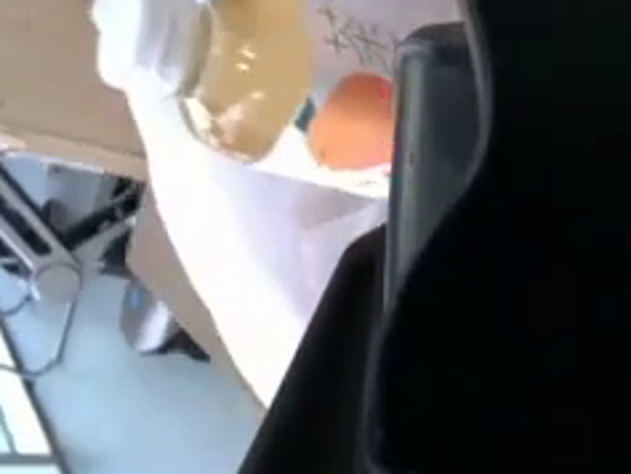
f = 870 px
In this image, the depth of the point at (x=248, y=155) is roughly 13.2 inches.
When the point at (x=304, y=155) and the point at (x=390, y=3) are compared by camera distance, the farther is the point at (x=390, y=3).
The point at (x=347, y=54) is at a depth of 12.8 inches.
The real-world distance between the point at (x=390, y=3) and the point at (x=248, y=155) is approximately 6.7 inches.
From the point at (x=347, y=54) to the point at (x=214, y=464) it is 68.7 inches.
The estimated depth of the point at (x=296, y=33) from the camera is 12.7 inches.
